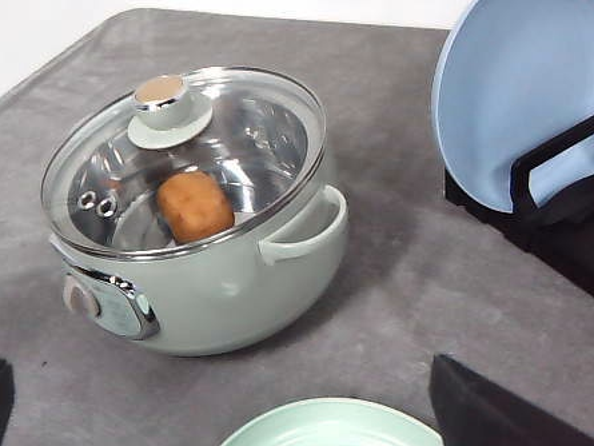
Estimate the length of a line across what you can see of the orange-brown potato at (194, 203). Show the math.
True span ≈ 5.6 cm
Edges: (165, 219), (222, 190)
Apparent span = √((222 − 165)² + (219 − 190)²) = 64 px
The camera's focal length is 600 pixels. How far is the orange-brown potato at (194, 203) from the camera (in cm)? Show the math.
Distance = focal length × true span ÷ apparent span = 600 × 5.6 ÷ 64 = 52.5 cm
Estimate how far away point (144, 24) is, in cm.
104.1
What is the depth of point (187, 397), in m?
0.486
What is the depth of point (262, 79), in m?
0.543
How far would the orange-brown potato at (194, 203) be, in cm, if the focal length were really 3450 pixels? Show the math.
Distance = focal length × true span ÷ apparent span = 3450 × 5.6 ÷ 64 = 301.9 cm
